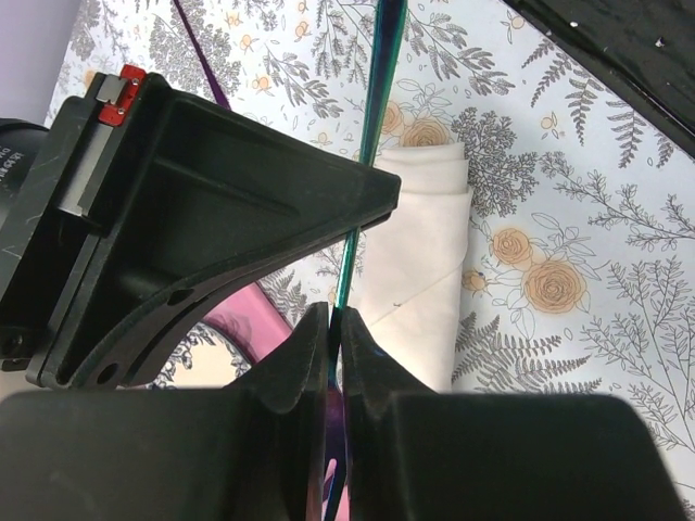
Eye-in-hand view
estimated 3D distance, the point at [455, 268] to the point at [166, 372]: 42.0 cm
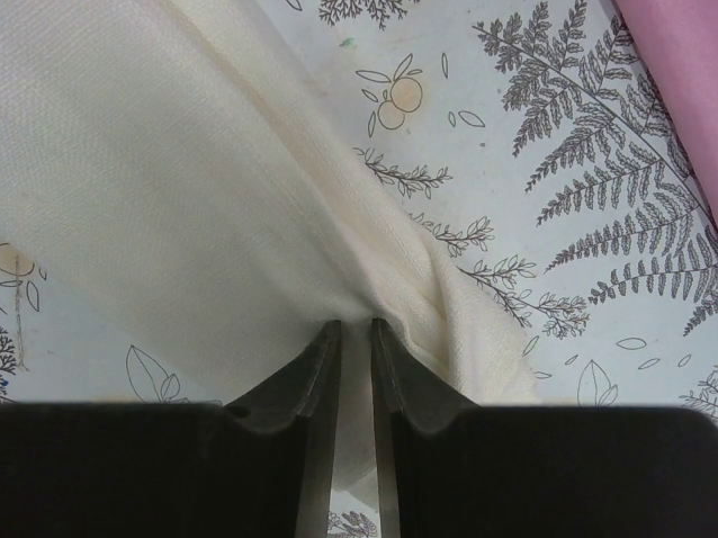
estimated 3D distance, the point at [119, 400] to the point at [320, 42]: 14.1 cm
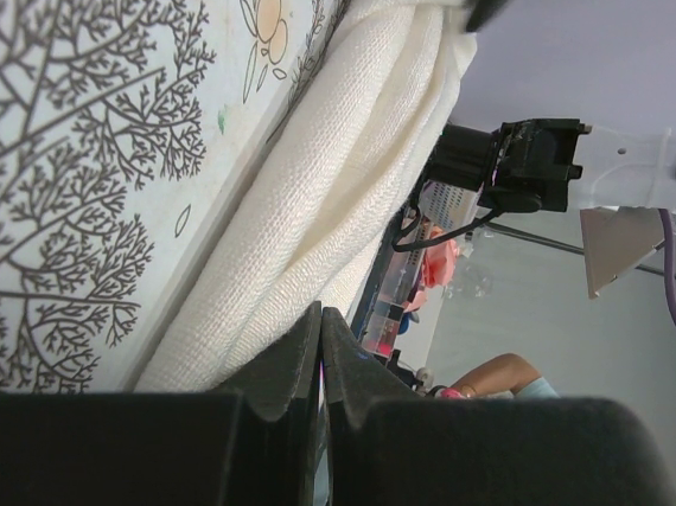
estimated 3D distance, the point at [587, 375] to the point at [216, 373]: 287.6 cm
